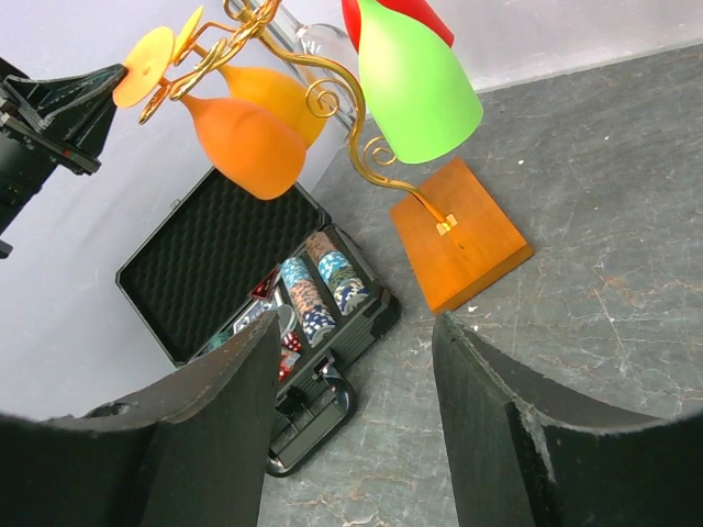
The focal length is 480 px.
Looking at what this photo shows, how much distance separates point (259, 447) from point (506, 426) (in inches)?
2.58

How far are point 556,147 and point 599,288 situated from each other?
20.8 cm

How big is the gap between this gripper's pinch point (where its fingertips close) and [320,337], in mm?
398

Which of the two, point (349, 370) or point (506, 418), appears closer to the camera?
point (506, 418)

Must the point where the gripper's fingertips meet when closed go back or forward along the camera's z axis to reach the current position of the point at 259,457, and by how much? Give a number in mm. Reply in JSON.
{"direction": "back", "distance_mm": 34}

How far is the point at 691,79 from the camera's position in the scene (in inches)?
18.37

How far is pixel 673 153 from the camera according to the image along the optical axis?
1.417 ft

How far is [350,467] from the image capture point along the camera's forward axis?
18.72 inches

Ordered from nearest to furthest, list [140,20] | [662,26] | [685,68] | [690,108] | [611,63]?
1. [690,108]
2. [685,68]
3. [662,26]
4. [611,63]
5. [140,20]

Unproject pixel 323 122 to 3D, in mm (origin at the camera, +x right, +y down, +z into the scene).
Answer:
(-27, -140, 472)

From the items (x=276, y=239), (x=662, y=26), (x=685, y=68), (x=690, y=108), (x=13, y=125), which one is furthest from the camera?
(x=276, y=239)

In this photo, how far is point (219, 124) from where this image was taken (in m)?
0.405

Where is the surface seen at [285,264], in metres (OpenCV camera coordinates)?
(-0.093, 0.001, 0.669)

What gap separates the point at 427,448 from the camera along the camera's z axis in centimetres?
42.8

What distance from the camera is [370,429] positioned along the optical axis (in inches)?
19.12

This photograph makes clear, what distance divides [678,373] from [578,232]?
16.7 cm

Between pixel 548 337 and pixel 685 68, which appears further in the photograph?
pixel 685 68

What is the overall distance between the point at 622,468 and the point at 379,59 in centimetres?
34.3

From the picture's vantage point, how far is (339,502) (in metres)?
0.459

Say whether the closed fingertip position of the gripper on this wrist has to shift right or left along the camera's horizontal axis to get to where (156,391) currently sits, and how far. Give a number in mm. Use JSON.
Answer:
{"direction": "left", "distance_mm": 36}

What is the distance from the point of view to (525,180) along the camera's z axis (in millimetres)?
545

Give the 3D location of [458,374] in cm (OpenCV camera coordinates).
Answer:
(2.5, 2.6, 10.9)

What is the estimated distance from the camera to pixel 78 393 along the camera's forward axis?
0.815 m

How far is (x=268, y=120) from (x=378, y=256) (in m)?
0.286

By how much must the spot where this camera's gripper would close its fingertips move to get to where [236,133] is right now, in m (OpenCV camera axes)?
(-0.099, -0.128, 0.255)

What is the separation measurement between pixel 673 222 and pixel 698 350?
121mm

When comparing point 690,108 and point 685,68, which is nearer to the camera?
point 690,108
